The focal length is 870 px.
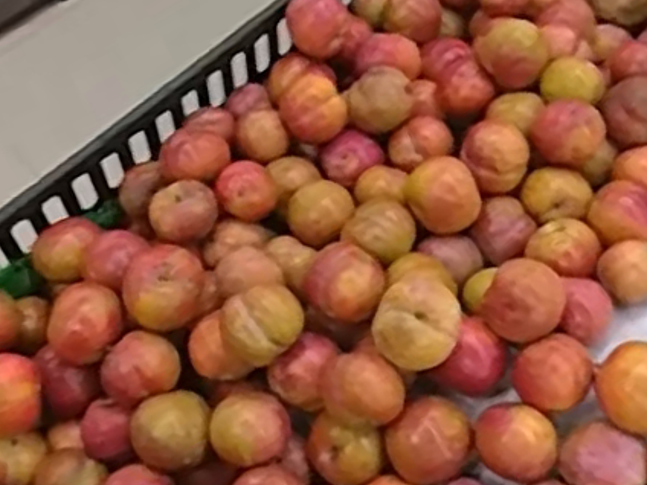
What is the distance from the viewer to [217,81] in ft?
2.084

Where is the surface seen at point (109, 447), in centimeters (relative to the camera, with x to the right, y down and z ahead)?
(-12.5, 12.0, 51.7)

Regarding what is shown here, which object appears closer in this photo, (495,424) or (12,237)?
(495,424)

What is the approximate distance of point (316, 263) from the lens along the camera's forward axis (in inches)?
20.35

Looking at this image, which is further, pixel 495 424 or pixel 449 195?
pixel 449 195

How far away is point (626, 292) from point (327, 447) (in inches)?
7.71

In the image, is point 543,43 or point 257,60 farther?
point 257,60

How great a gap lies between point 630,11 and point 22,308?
0.500m

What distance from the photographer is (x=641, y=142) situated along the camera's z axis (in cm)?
58.0

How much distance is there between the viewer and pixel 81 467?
20.70 inches

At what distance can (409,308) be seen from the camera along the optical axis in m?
0.472

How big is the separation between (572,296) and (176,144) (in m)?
0.274

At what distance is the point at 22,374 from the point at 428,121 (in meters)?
0.311

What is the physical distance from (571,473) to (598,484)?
1.4cm

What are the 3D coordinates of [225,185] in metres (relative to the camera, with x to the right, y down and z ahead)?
(-0.064, -0.038, 0.567)

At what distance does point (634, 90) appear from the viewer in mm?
570

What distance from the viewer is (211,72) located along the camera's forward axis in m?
0.621

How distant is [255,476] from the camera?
1.570ft

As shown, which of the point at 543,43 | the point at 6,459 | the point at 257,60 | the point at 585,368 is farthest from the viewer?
the point at 257,60

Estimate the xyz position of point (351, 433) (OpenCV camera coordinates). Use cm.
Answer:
(1.6, 10.8, 49.9)

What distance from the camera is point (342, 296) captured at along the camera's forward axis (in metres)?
0.501

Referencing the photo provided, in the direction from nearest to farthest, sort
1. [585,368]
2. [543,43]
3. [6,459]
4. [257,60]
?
[585,368], [6,459], [543,43], [257,60]

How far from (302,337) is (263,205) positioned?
101 millimetres
